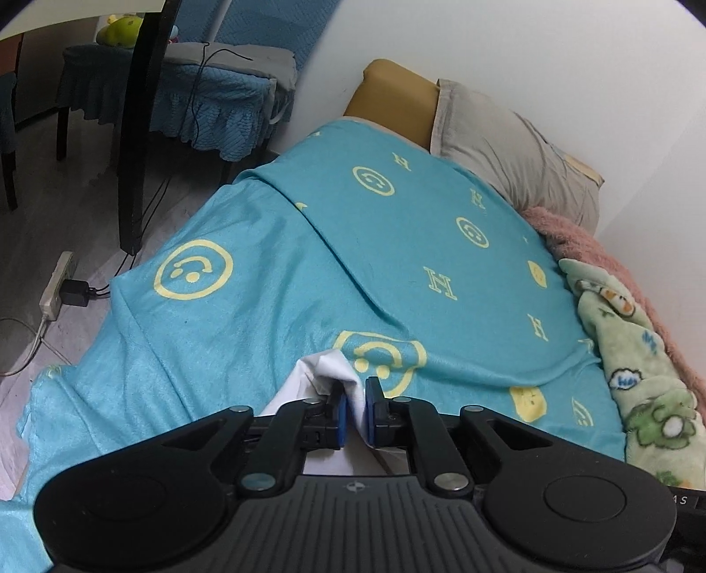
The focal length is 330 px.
Operator: Measure how far the beige pillow seen at <508, 146> and the spot at <210, 367> are from each other. I need it in inches. A rough figure will do.
Robot: 36
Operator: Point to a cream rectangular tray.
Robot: No cream rectangular tray in this image.
Operator: Is there a green fleece blanket in this image?
Robot: Yep.
Operator: At which pixel can you see the teal blanket, and how far away, in inches?
Robot: <397, 265>, 15 in
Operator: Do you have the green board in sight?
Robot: Nope.
Operator: Does the spot at <238, 282> appear closer to the camera than the spot at <144, 73> in this picture?
Robot: Yep.
Operator: Point to the dark table leg, then give the depth in inches.
Robot: <137, 132>, 18 in
